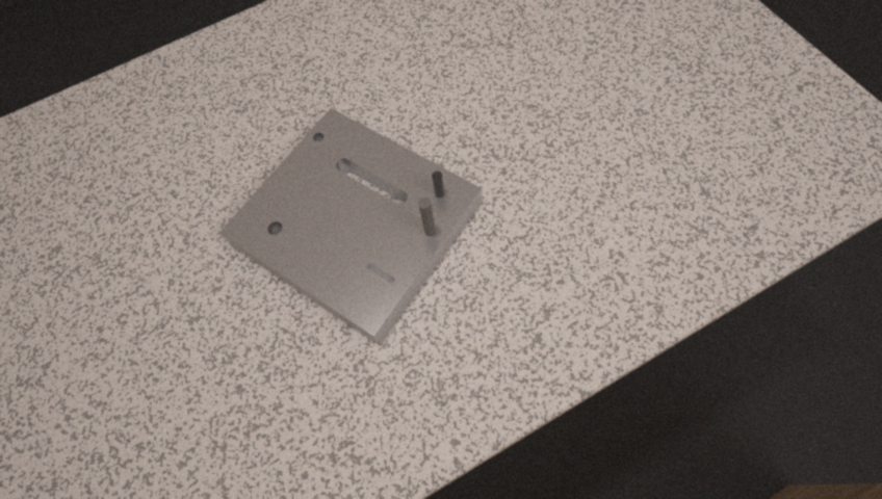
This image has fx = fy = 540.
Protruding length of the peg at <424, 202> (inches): 1.9 inches
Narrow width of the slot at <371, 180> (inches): 0.5 inches
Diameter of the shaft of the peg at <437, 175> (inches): 0.4 inches
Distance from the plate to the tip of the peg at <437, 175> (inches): 1.1 inches
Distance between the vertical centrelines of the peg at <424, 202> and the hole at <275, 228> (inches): 5.2 inches
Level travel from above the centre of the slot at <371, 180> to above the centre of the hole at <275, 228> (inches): 3.6 inches
